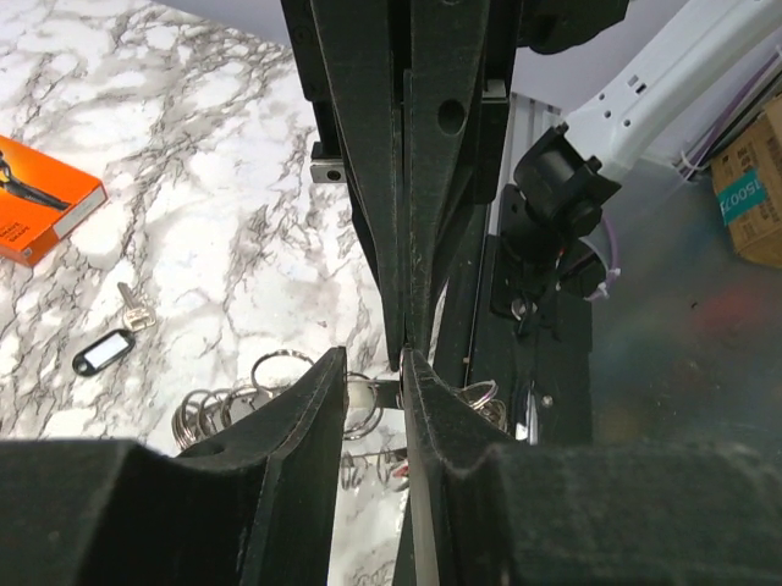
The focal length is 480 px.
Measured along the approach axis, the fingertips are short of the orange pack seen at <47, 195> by 10.3 inches.
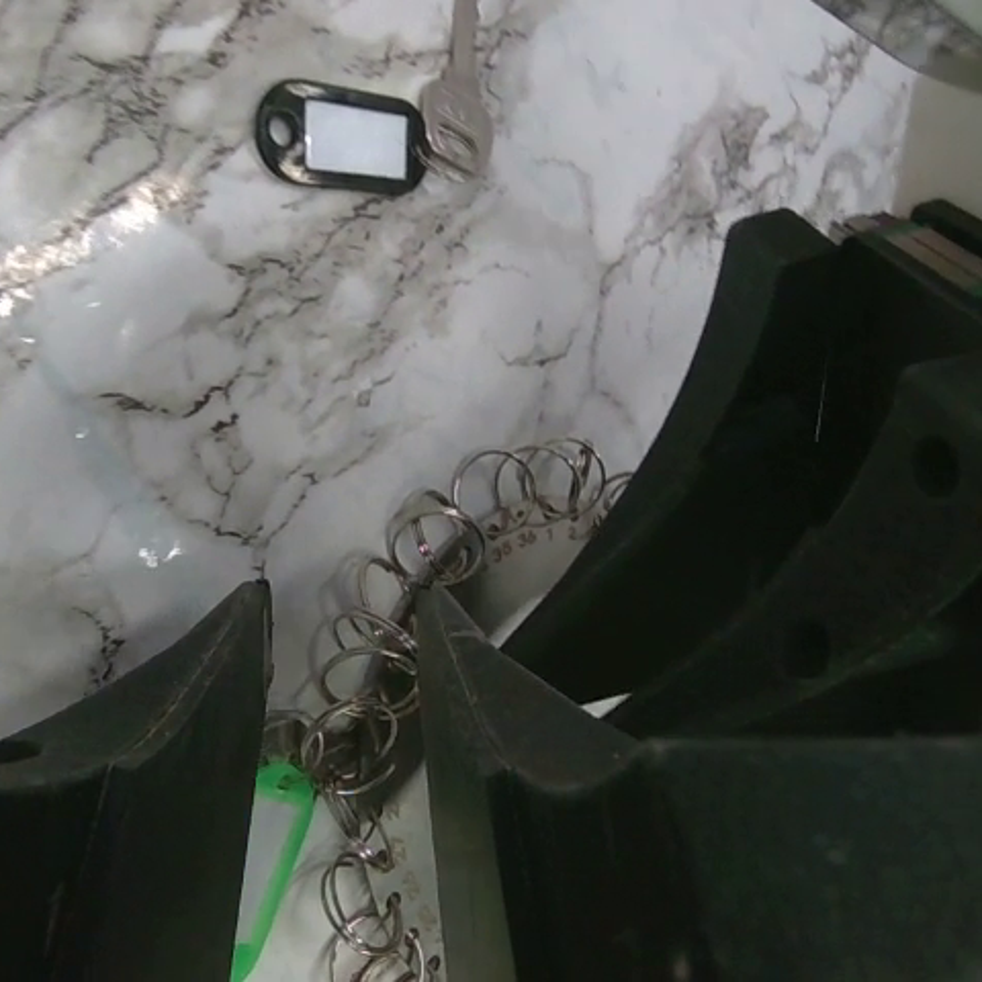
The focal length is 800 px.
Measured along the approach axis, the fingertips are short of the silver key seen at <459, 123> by 5.0 inches.
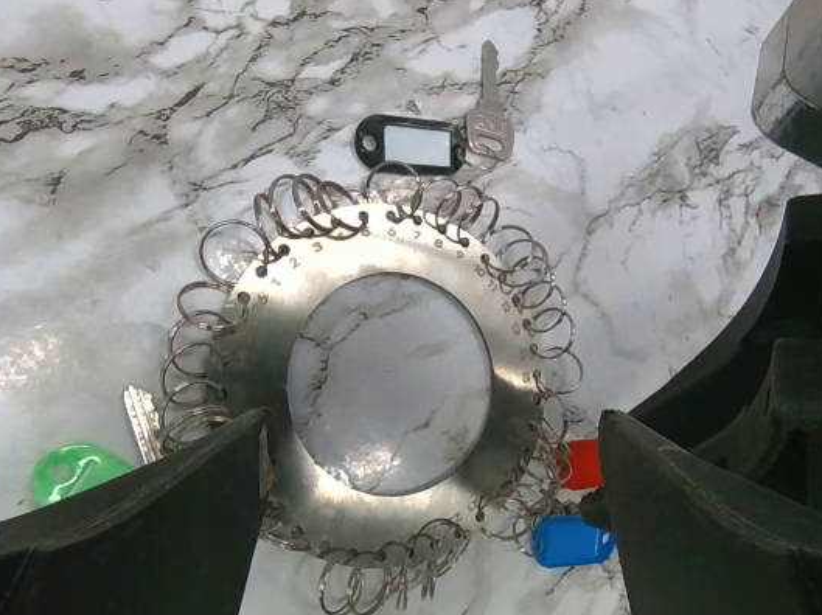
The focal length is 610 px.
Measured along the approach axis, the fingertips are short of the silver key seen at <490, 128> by 6.5 inches.
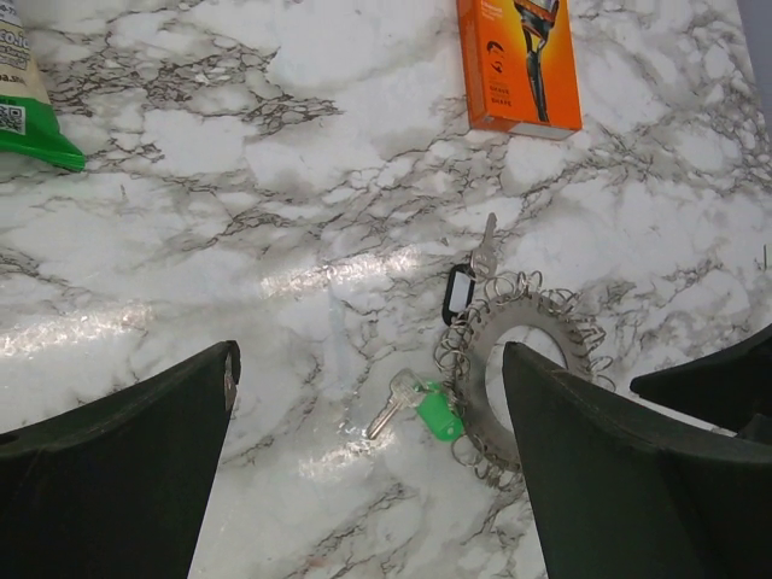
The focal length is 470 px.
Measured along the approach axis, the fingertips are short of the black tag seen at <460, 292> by 5.8 inches.
